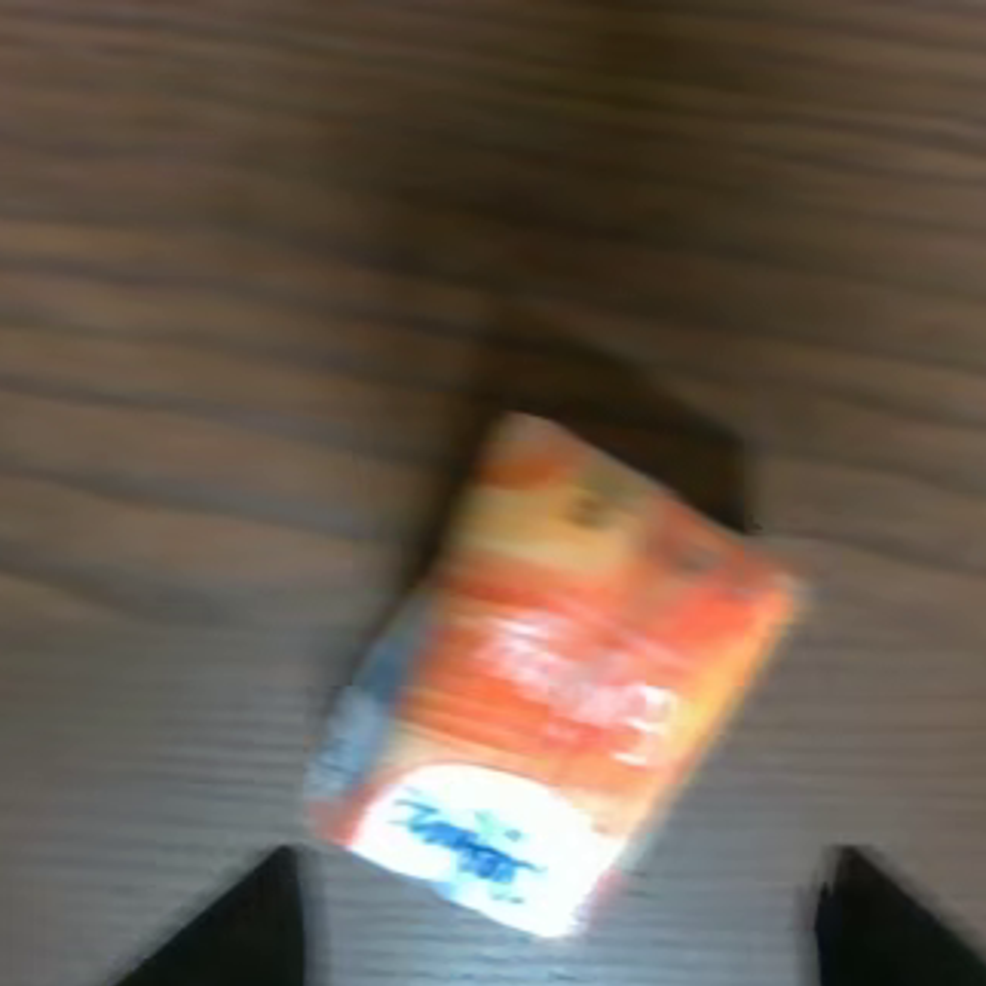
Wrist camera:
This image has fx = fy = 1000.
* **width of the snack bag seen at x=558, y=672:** 5.1cm
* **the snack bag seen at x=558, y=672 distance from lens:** 14.6cm
